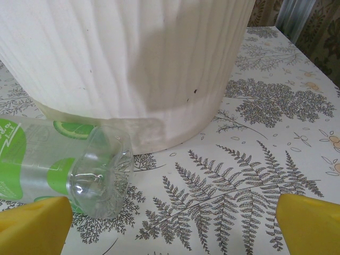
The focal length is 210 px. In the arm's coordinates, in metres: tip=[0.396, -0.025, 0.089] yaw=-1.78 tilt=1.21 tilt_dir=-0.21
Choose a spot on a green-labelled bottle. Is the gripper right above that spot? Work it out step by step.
Green-labelled bottle: pixel (63, 170)
Spot straight below the gripper: (173, 249)
Gap right in the picture: about -0.066 m
Gap up in the picture: about 0.030 m
Picture right, in the arm's axes = (cos(yaw), sin(yaw)) = (cos(-1.78), sin(-1.78)) = (-0.208, -0.978)
Picture up, in the arm's axes = (-sin(yaw), cos(yaw)) = (0.978, -0.208)
Move = gap right * picture right + gap up * picture up = -0.066 * (-0.208, -0.978) + 0.030 * (0.978, -0.208) = (0.043, 0.058) m
Goal = tip + move = (0.396, -0.025) + (0.043, 0.058) = (0.439, 0.033) m
Length of the move = sqrt(0.043^2 + 0.058^2) = 0.072 m
Lined up (within 0.02 m)? 0.072 >= 0.02, so no
